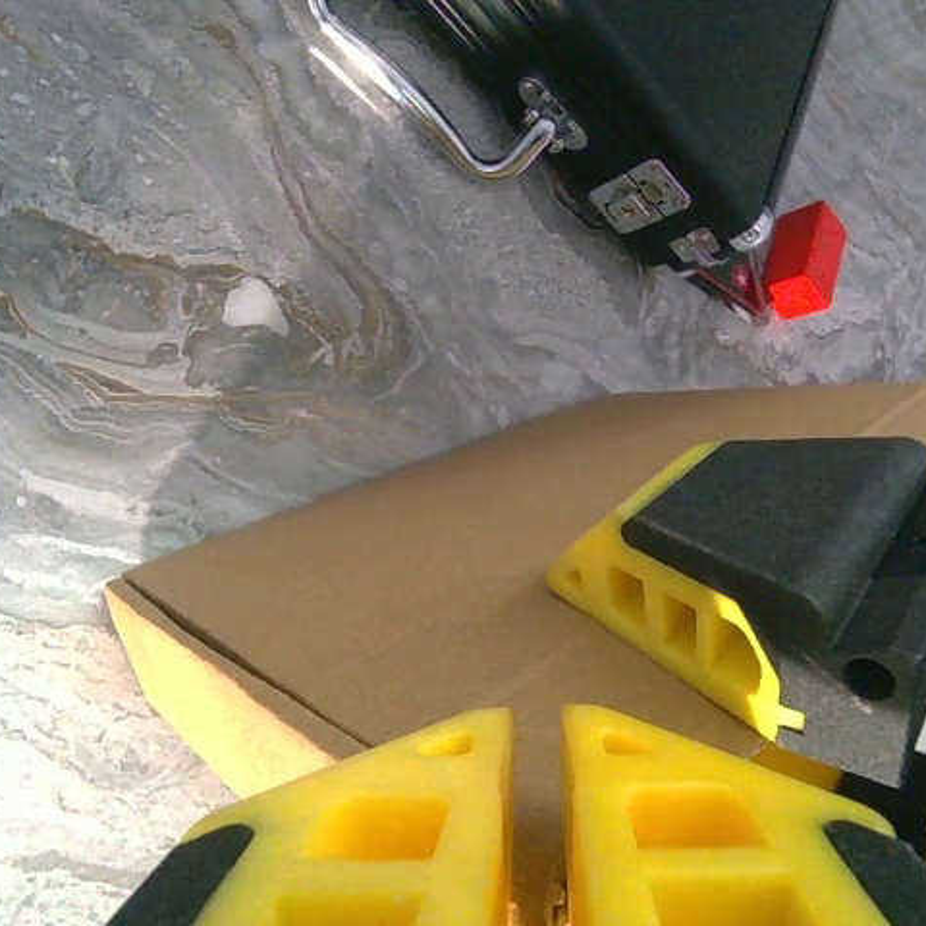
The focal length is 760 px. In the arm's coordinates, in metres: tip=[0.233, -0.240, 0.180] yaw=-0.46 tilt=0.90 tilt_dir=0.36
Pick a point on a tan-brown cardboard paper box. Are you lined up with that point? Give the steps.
Tan-brown cardboard paper box: pixel (382, 608)
Going straight down, the gripper lands at: (355, 705)
Offset right in the picture: about 0.020 m
Offset up in the picture: about 0.016 m
Picture right, in the arm's axes = (cos(yaw), sin(yaw)) = (cos(-0.46), sin(-0.46)) = (0.896, -0.444)
Picture up, in the arm's axes = (-sin(yaw), cos(yaw)) = (0.444, 0.896)
Move = offset right * picture right + offset up * picture up = 0.020 * (0.896, -0.444) + 0.016 * (0.444, 0.896) = (0.025, 0.005) m
Target = tip + move = (0.233, -0.240) + (0.025, 0.005) = (0.258, -0.235) m
Length of the move = sqrt(0.025^2 + 0.005^2) = 0.025 m
Lined up (within 0.02 m)? 0.025 >= 0.02, so no
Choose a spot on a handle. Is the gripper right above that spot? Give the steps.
Handle: pixel (379, 68)
Going straight down, the gripper lands at: (355, 705)
Offset right in the picture: about 0.056 m
Offset up in the picture: about 0.207 m
Picture right, in the arm's axes = (cos(yaw), sin(yaw)) = (cos(-0.46), sin(-0.46)) = (0.896, -0.444)
Picture up, in the arm's axes = (-sin(yaw), cos(yaw)) = (0.444, 0.896)
Move = offset right * picture right + offset up * picture up = 0.056 * (0.896, -0.444) + 0.207 * (0.444, 0.896) = (0.142, 0.161) m
Target = tip + move = (0.233, -0.240) + (0.142, 0.161) = (0.375, -0.079) m
Length of the move = sqrt(0.142^2 + 0.161^2) = 0.215 m
Lined up (within 0.02 m)? 0.215 >= 0.02, so no
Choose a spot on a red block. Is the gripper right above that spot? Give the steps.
Red block: pixel (811, 236)
Going straight down, the gripper lands at: (355, 705)
Offset right in the picture: about 0.317 m
Offset up in the picture: about 0.215 m
Picture right, in the arm's axes = (cos(yaw), sin(yaw)) = (cos(-0.46), sin(-0.46)) = (0.896, -0.444)
Picture up, in the arm's axes = (-sin(yaw), cos(yaw)) = (0.444, 0.896)
Move = offset right * picture right + offset up * picture up = 0.317 * (0.896, -0.444) + 0.215 * (0.444, 0.896) = (0.379, 0.052) m
Target = tip + move = (0.233, -0.240) + (0.379, 0.052) = (0.612, -0.188) m
Length of the move = sqrt(0.379^2 + 0.052^2) = 0.383 m
Lined up (within 0.02 m)? 0.383 >= 0.02, so no
